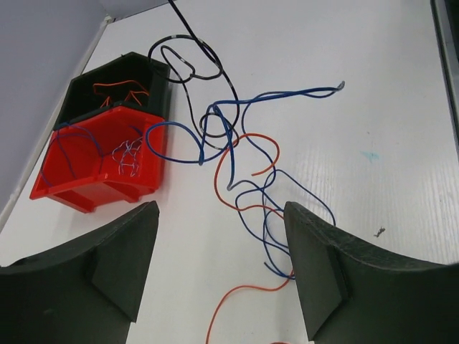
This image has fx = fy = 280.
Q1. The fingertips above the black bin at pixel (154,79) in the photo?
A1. no

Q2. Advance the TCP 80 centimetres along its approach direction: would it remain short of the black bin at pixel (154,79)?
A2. no

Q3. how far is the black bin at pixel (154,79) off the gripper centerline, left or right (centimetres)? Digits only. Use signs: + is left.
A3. +12.0

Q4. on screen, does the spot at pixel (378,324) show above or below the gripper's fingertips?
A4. below

